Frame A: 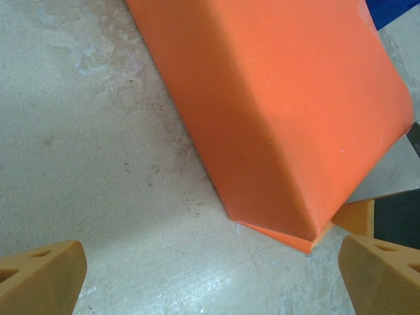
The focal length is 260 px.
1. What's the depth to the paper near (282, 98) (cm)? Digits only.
12.3
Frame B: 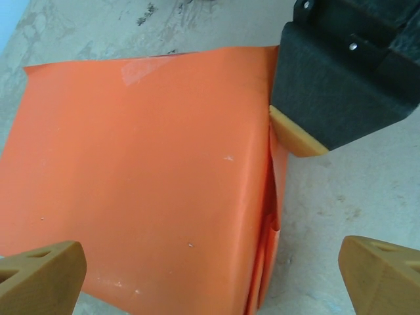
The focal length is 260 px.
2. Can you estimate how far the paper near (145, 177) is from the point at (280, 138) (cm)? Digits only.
7.7
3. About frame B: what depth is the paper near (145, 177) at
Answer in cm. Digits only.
14.3
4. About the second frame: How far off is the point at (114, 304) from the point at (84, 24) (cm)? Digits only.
34.6
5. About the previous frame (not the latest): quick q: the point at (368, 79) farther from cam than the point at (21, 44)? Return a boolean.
true
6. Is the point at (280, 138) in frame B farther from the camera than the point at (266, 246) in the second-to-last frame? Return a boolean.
false
